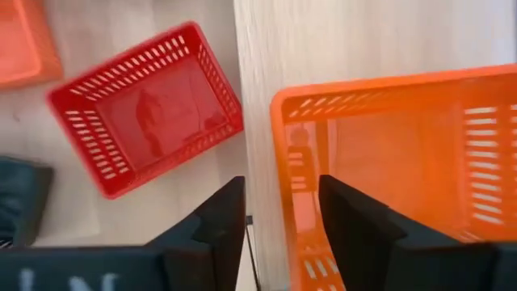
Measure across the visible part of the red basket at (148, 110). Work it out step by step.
Actual size ~ 15.0 cm
Edges: (75, 149), (221, 70)
Size in pixels = sqrt((221 - 75)**2 + (149 - 70)**2) = 166 px
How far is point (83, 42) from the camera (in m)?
0.284
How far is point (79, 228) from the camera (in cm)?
29.5
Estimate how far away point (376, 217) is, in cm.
7.1
